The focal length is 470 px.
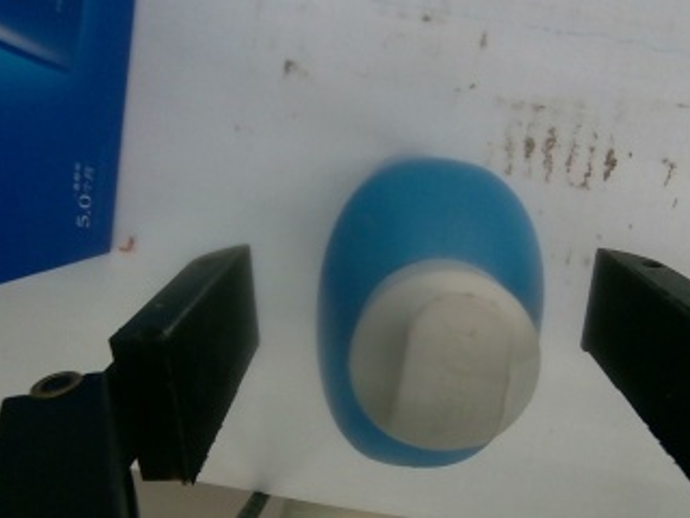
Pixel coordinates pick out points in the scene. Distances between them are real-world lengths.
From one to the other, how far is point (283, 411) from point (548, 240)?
187mm

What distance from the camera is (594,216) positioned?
0.251 meters

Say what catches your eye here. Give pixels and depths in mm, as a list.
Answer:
- blue bottle (432, 309): 71 mm

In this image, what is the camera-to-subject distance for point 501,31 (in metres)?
0.236

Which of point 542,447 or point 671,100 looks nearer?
point 671,100

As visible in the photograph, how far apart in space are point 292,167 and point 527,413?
0.201 metres

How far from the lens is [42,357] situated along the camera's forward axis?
0.955 feet

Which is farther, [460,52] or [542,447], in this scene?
[542,447]

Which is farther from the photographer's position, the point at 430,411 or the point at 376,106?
the point at 376,106

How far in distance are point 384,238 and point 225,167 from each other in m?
0.188

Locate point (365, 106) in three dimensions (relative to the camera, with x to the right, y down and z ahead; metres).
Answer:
(0.011, -0.081, 0.249)

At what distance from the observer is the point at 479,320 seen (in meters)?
0.069

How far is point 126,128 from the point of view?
0.261 meters

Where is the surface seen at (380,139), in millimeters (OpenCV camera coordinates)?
(20, -65, 252)

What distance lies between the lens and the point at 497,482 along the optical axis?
0.286 m

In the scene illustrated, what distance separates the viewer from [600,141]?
243 mm

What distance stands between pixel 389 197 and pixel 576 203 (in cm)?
19.2

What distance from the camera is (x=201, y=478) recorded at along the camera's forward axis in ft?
0.992
